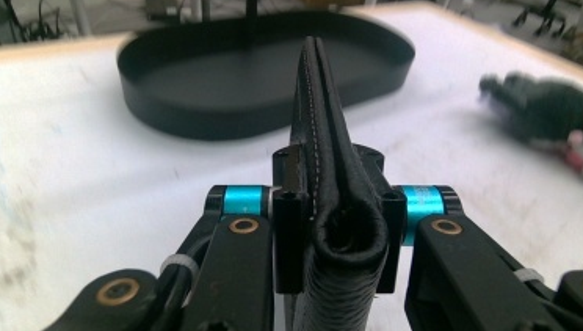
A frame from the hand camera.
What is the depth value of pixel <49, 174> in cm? Somewhere near 20.8 centimetres.
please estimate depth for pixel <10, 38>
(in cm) The camera is 124.6 centimetres from pixel <10, 38>.
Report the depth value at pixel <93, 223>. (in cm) 18.7 centimetres.
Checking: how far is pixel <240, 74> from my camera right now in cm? Around 32.9 centimetres.
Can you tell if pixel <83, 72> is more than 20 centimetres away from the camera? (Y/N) Y
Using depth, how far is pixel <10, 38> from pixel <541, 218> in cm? Around 164.6 centimetres.
